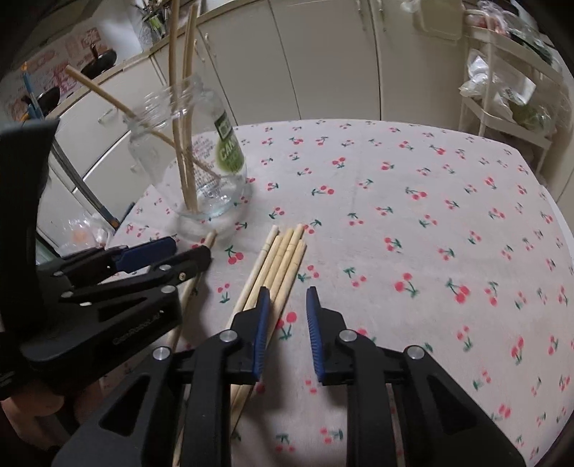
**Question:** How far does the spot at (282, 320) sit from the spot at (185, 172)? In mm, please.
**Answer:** Straight line: 119 mm.

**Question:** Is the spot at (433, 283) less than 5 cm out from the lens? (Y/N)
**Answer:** N

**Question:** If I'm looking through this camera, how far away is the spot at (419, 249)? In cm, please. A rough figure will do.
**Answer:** I'd say 13 cm.

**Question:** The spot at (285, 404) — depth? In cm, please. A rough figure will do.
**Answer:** That's 9 cm.

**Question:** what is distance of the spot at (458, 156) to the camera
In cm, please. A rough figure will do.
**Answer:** 16 cm from the camera.

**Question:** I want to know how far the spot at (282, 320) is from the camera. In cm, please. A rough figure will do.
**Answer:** Approximately 12 cm.

